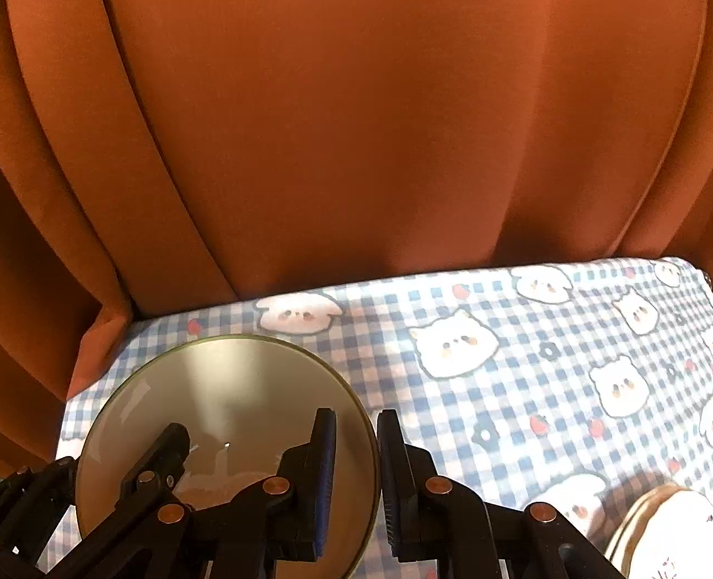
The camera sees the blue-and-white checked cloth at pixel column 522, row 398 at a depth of 13 inches.
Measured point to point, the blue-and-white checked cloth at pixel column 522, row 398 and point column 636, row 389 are 7 inches apart.
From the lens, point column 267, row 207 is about 13 inches away.
